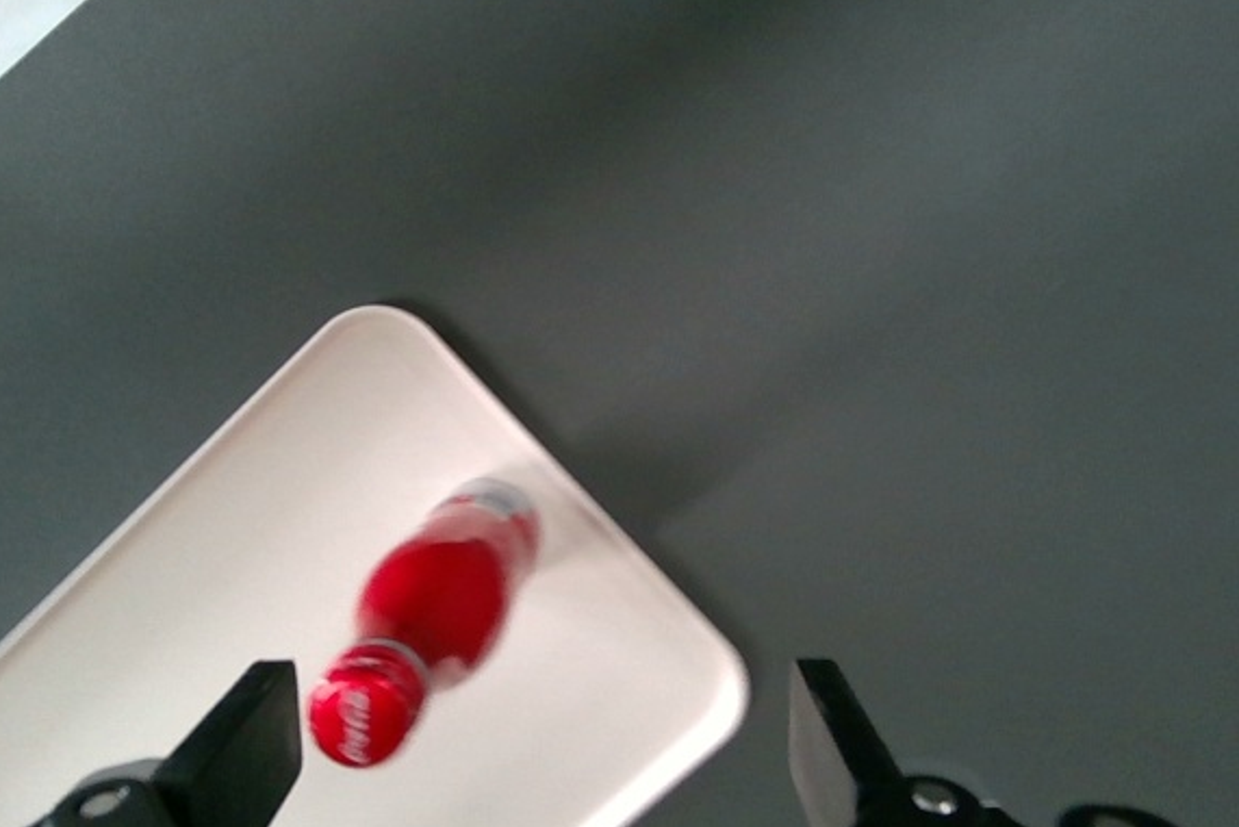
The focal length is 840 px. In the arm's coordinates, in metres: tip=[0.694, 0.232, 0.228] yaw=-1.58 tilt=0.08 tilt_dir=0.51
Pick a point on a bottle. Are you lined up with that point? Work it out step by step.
Bottle: pixel (432, 604)
Spot straight below the gripper: (592, 471)
Gap right in the image ≈ -0.045 m
Gap up in the image ≈ -0.020 m
Image right, in the arm's axes = (cos(yaw), sin(yaw)) = (cos(-1.58), sin(-1.58)) = (-0.009, -1.000)
Image up, in the arm's axes = (-sin(yaw), cos(yaw)) = (1.000, -0.009)
Move = gap right × image right + gap up × image up = -0.045 × (-0.009, -1.000) + (-0.020) × (1.000, -0.009) = (-0.020, 0.045) m
Goal = tip + move = (0.694, 0.232) + (-0.020, 0.045) = (0.674, 0.277) m
Distance to move = √((-0.020)² + 0.045²) = 0.049 m
Lined up (within 0.02 m)? 0.049 ≥ 0.02, so no
